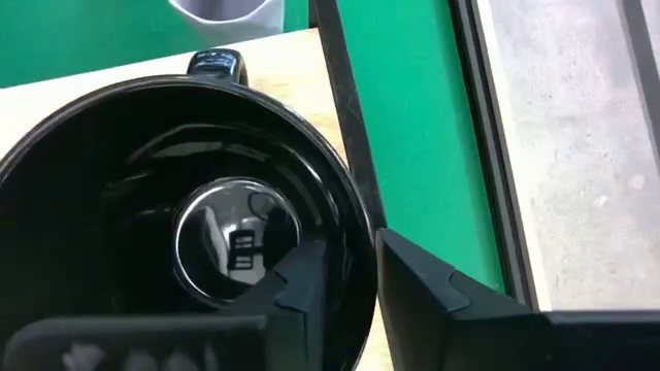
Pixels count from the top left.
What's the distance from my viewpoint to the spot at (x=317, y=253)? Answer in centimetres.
About 8.3 centimetres from the camera.
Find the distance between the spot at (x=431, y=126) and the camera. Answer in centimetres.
Roughly 32.9 centimetres.
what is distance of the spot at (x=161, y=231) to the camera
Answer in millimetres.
About 138 millimetres.
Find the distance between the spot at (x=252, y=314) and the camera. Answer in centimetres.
That's 5.5 centimetres.
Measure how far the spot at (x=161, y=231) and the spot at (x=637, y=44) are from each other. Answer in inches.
Best guess: 63.9 inches.
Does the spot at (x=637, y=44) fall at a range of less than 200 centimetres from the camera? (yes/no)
Yes.
